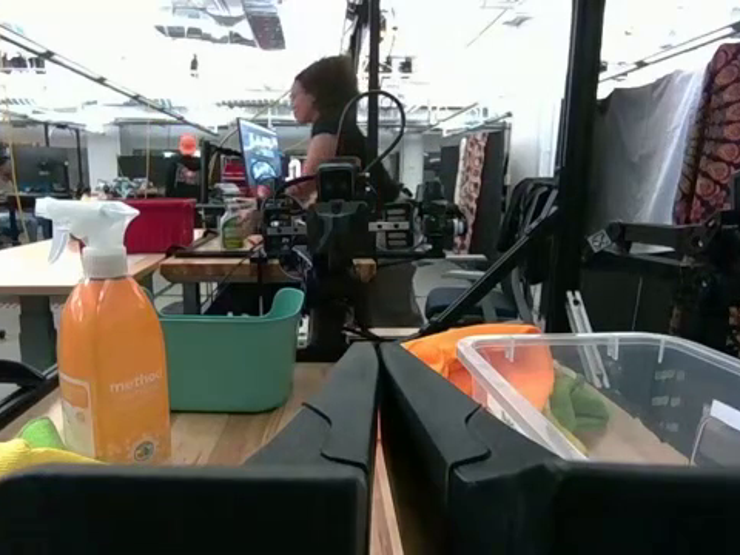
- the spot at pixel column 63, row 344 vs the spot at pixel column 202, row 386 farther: spot at pixel column 202, row 386
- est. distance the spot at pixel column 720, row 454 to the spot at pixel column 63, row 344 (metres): 0.488
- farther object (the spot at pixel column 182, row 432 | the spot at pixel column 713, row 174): spot at pixel column 713, row 174
